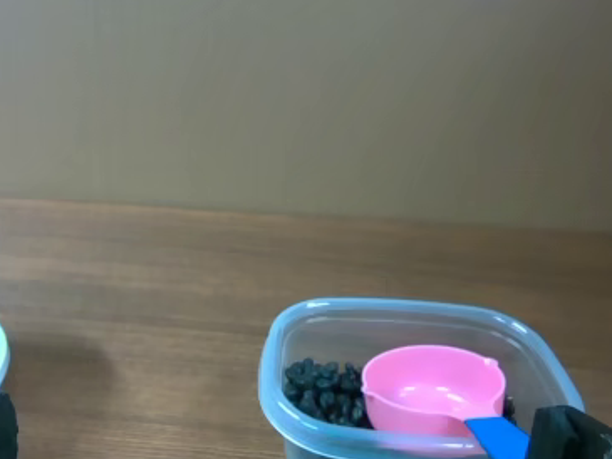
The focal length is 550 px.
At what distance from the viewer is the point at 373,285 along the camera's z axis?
1.661ft

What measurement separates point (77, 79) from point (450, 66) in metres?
0.398

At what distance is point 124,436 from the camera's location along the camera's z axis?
1.061 ft

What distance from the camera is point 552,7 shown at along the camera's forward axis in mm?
552

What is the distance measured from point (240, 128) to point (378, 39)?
0.567 feet

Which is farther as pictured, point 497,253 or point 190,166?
point 190,166

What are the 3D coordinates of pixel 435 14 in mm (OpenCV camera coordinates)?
(130, -217, 554)

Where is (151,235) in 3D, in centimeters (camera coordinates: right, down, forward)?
(-16.3, 0.6, 56.7)

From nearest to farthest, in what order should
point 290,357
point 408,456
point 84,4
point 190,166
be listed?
point 408,456
point 290,357
point 84,4
point 190,166

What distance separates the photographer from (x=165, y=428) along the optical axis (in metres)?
0.332

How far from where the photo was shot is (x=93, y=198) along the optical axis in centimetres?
63.5

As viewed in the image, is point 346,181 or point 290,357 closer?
point 290,357

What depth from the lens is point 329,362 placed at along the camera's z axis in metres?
0.340

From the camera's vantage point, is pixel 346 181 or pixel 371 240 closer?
pixel 371 240

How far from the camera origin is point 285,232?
593 mm

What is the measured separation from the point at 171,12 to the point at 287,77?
136 mm

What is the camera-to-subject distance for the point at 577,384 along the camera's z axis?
39.9 cm

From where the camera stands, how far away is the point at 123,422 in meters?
0.333

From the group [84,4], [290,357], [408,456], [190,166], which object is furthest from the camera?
[190,166]

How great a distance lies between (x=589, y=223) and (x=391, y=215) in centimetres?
23.2

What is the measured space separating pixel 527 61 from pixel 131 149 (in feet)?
1.437

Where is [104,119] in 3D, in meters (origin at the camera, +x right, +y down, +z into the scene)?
(-0.225, -0.123, 0.597)

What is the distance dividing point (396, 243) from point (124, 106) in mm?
332
